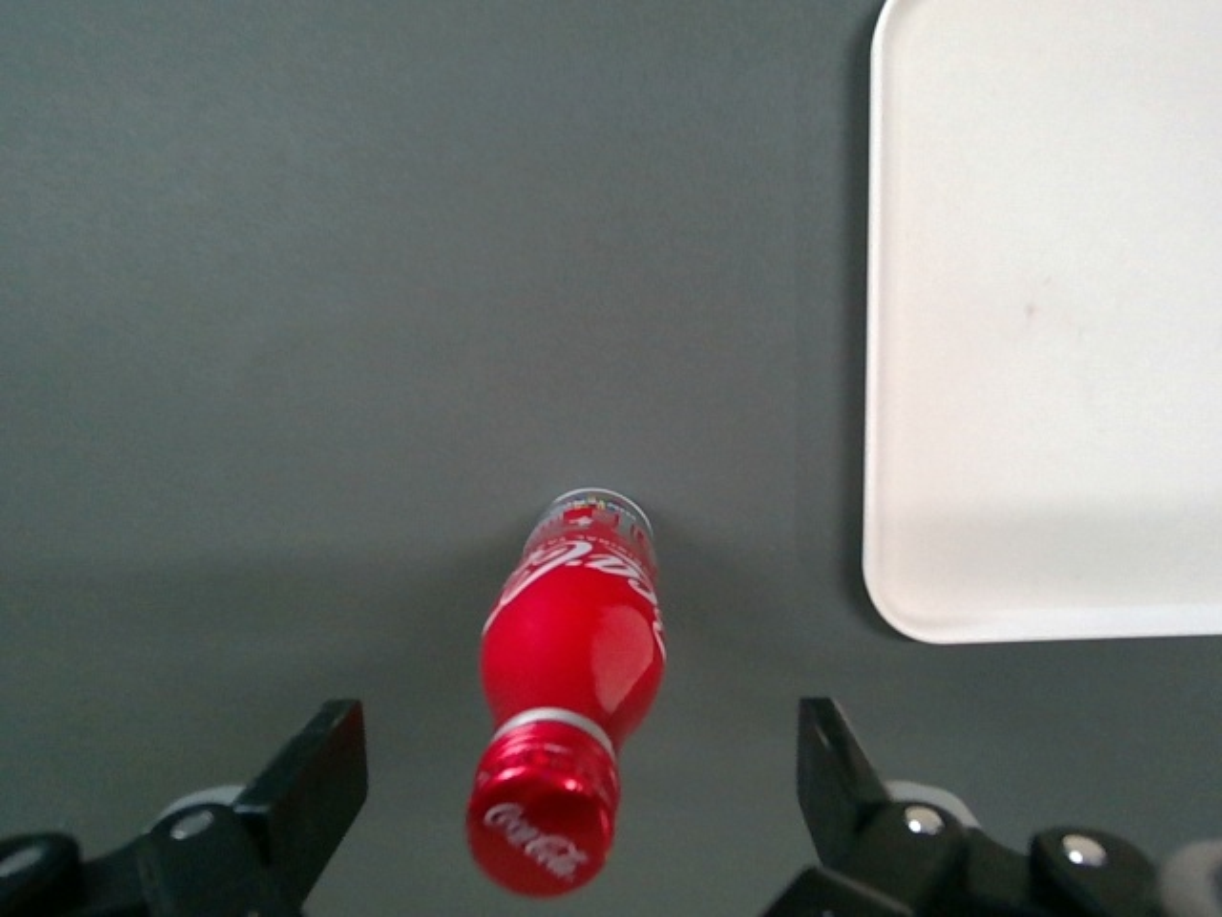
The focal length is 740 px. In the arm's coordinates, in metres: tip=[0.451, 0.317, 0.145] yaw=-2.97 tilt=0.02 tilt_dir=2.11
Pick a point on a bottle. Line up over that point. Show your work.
Bottle: pixel (569, 694)
Where the gripper would land: (573, 712)
Offset right in the picture ≈ -0.001 m
Offset up in the picture ≈ 0.000 m
Picture right, in the arm's axes = (cos(yaw), sin(yaw)) = (cos(-2.97), sin(-2.97)) = (-0.985, -0.171)
Picture up, in the arm's axes = (-sin(yaw), cos(yaw)) = (0.171, -0.985)
Move = offset right × picture right + offset up × picture up = -0.001 × (-0.985, -0.171) + 0.000 × (0.171, -0.985) = (0.001, 0.000) m
Target = tip + move = (0.451, 0.317) + (0.001, 0.000) = (0.452, 0.317) m
Distance to move = √(0.001² + 0.000²) = 0.001 m
Lined up already (within 0.02 m)? 0.001 < 0.02, so yes
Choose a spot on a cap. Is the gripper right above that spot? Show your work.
Cap: pixel (543, 824)
Where the gripper would land: (573, 712)
Offset right in the picture ≈ -0.004 m
Offset up in the picture ≈ -0.008 m
Picture right, in the arm's axes = (cos(yaw), sin(yaw)) = (cos(-2.97), sin(-2.97)) = (-0.985, -0.171)
Picture up, in the arm's axes = (-sin(yaw), cos(yaw)) = (0.171, -0.985)
Move = offset right × picture right + offset up × picture up = -0.004 × (-0.985, -0.171) + (-0.008) × (0.171, -0.985) = (0.003, 0.009) m
Target = tip + move = (0.451, 0.317) + (0.003, 0.009) = (0.454, 0.326) m
Distance to move = √(0.003² + 0.009²) = 0.009 m
Lined up (within 0.02 m)? 0.009 < 0.02, so yes
